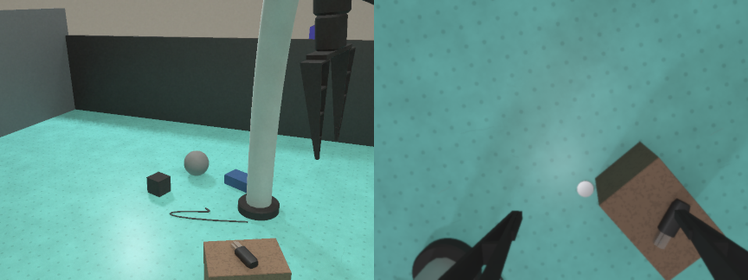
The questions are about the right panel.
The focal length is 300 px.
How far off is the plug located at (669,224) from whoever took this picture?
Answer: ~0.279 m
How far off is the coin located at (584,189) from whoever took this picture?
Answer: ~0.392 m
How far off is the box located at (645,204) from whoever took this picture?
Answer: ~0.290 m
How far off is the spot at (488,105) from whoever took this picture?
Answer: ~0.385 m
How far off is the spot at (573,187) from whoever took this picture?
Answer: ~0.394 m
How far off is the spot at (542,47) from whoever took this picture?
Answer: ~0.369 m
